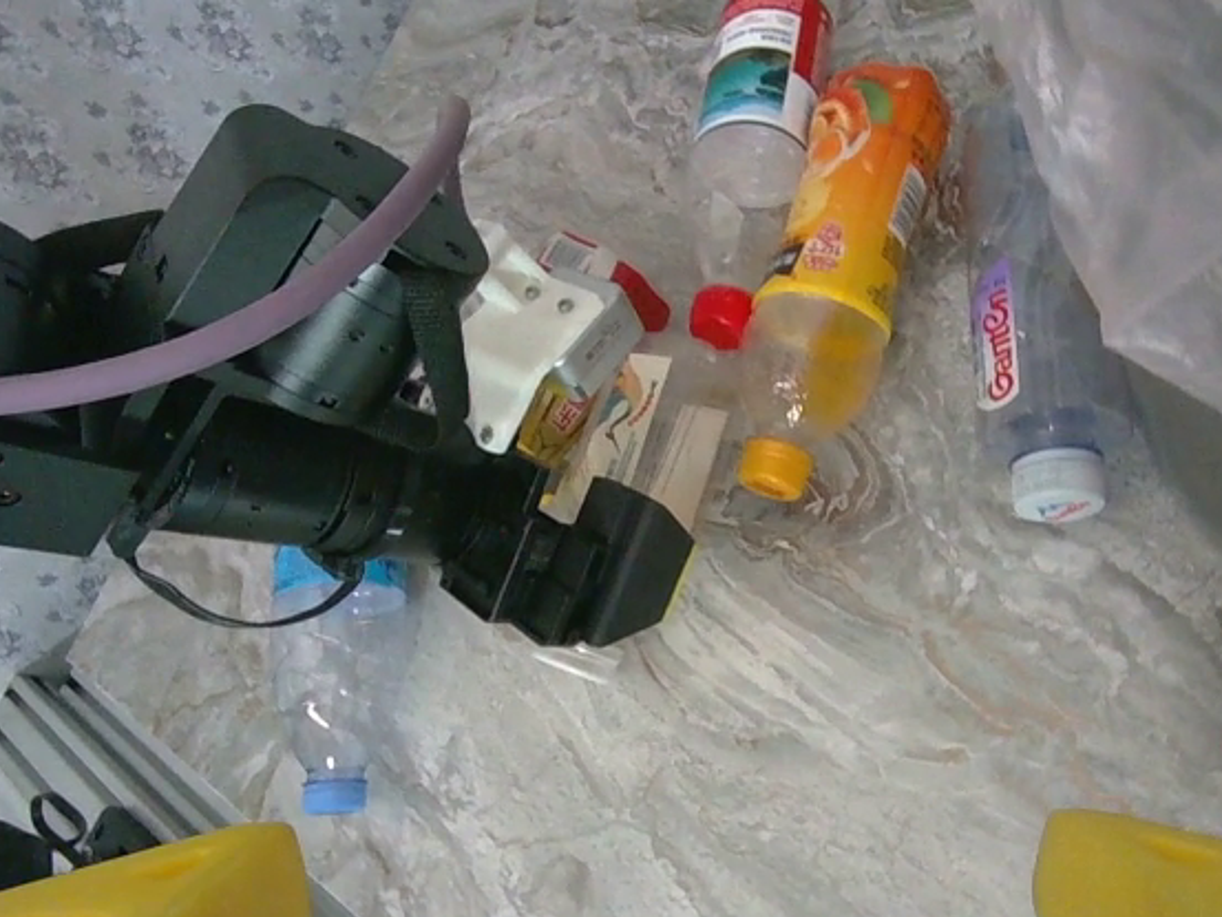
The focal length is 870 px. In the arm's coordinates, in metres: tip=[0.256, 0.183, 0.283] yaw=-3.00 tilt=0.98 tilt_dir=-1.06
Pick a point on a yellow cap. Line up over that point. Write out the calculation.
Yellow cap: at (774, 469)
Going straight down, the gripper lands at: (1028, 906)
Offset right in the picture ~ -0.063 m
Offset up in the picture ~ 0.172 m
Picture right, in the arm's axes = (cos(yaw), sin(yaw)) = (cos(-3.00), sin(-3.00)) = (-0.990, -0.141)
Picture up, in the arm's axes = (-sin(yaw), cos(yaw)) = (0.141, -0.990)
Move = offset right * picture right + offset up * picture up = -0.063 * (-0.990, -0.141) + 0.172 * (0.141, -0.990) = (0.087, -0.161) m
Goal = tip + move = (0.256, 0.183) + (0.087, -0.161) = (0.343, 0.022) m
Length of the move = sqrt(0.087**2 + (-0.161)**2) = 0.183 m
Lined up before moving (within 0.02 m)? 0.183 >= 0.02, so no
